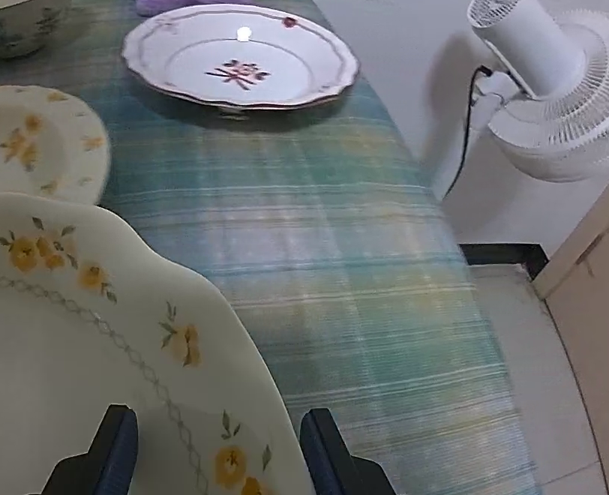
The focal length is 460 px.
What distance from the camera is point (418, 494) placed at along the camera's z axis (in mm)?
178

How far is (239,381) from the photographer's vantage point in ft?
0.348

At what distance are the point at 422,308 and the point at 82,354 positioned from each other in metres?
0.175

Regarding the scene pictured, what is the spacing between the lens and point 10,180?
9.26 inches

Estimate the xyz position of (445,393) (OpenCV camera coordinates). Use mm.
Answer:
(71, 69, 212)

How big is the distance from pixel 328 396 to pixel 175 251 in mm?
106

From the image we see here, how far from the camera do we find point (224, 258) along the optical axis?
236 mm

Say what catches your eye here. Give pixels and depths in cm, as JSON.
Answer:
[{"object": "white fan", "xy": [556, 80], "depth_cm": 51.8}, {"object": "red flower", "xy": [241, 61], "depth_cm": 35.7}]

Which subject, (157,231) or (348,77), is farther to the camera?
(348,77)

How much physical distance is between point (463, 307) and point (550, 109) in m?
0.440

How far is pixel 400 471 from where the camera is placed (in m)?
0.184

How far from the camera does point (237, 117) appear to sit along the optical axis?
1.025ft

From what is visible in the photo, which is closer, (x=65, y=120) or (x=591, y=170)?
(x=65, y=120)

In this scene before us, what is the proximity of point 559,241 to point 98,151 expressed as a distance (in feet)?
4.401

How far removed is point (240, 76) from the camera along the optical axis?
34.2 cm

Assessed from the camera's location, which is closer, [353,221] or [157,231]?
[157,231]

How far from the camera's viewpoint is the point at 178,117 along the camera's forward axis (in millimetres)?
305

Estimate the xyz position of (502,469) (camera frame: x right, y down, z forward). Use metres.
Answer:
(0.102, 0.102, 0.192)
